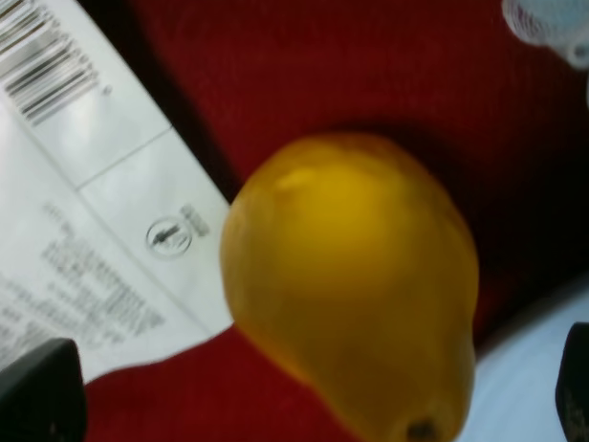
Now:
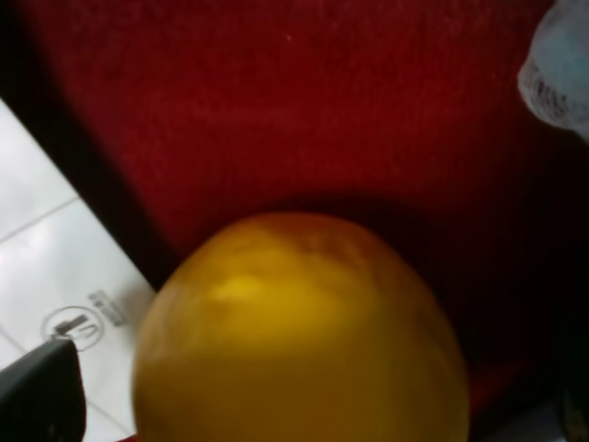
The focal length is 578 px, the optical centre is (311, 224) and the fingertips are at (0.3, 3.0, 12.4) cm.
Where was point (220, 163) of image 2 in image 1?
[275, 100]
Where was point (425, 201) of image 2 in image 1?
[439, 122]
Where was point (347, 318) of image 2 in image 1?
[381, 192]
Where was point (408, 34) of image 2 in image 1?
out of view
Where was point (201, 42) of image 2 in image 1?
[257, 1]
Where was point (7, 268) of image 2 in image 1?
[118, 186]
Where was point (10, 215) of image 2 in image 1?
[121, 143]
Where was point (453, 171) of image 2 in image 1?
[461, 95]
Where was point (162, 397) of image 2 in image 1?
[247, 262]
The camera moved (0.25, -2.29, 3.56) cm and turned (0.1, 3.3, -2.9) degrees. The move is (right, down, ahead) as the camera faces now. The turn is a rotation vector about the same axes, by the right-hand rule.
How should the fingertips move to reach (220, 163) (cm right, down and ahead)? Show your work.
In image 1: (275, 100)
Lens distortion: small
Without the rotation = (275, 100) rotated by (-0.1, -3.3, 2.9) degrees = (248, 98)
Disparity in y = 98 - 163 = -65 px
Pixels from centre = 98 - 224 = -126 px
Depth = (focal length * move down - pixels from centre * move ahead) / disparity = (578 * (-2.29) - (-126) * 3.56) / (-65) = (-1323.62 - (-448.56)) / (-65) = -875.06 / (-65) = 13.5 cm
Right of the camera = (x - centre x) * depth / focal length = (220 - 311) * 13.5 / 578 = -2.1 cm
Down from the camera = (y - centre y) * depth / focal length = (163 - 224) * 13.5 / 578 = -1.4 cm
Offset = (right, down, depth) - fingertips = (-2.1, -1.4, 13.5) - (0.3, 3.0, 12.4) = (-2.4, -4.4, 1.1) cm
Between the fingers? no
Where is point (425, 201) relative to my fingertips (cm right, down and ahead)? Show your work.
In image 1: (439, 122)
Lens distortion: small
Without the rotation = (439, 122) rotated by (-0.1, -3.3, 2.9) degrees = (409, 130)
Disparity in y = 130 - 201 = -71 px
Pixels from centre = 130 - 224 = -94 px
Depth = (focal length * move down - pixels from centre * move ahead) / disparity = (578 * (-2.29) - (-94) * 3.56) / (-71) = (-1323.62 - (-334.64)) / (-71) = -988.98 / (-71) = 13.9 cm
Right of the camera = (x - centre x) * depth / focal length = (425 - 311) * 13.9 / 578 = 2.7 cm
Down from the camera = (y - centre y) * depth / focal length = (201 - 224) * 13.9 / 578 = -0.6 cm
Offset = (right, down, depth) - fingertips = (2.7, -0.6, 13.9) - (0.3, 3.0, 12.4) = (2.4, -3.6, 1.5) cm
Between the fingers? no
